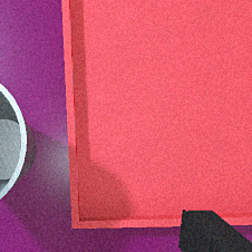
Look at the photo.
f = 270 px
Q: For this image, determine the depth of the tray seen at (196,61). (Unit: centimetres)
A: roughly 24.8 cm
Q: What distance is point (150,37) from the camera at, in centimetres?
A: roughly 24.6 cm
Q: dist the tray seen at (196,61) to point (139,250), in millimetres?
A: roughly 163 mm
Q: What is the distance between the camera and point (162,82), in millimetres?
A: roughly 242 mm
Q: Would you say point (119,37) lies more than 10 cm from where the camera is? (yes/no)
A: yes
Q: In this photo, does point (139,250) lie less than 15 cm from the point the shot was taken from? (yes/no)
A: no
